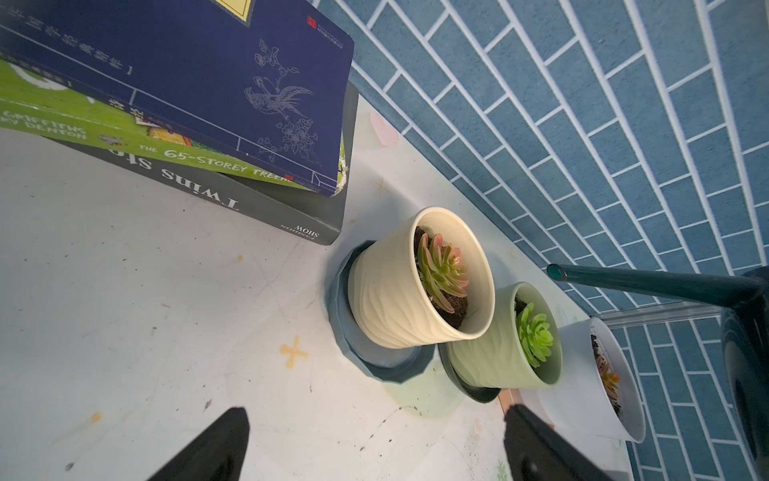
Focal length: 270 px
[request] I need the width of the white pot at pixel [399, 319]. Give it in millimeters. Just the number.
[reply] 130
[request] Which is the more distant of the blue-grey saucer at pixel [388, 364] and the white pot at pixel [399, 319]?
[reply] blue-grey saucer
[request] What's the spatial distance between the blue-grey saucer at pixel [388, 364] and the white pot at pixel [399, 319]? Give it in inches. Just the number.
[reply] 3.0
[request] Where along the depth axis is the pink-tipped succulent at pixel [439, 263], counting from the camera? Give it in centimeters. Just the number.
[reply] 22.1
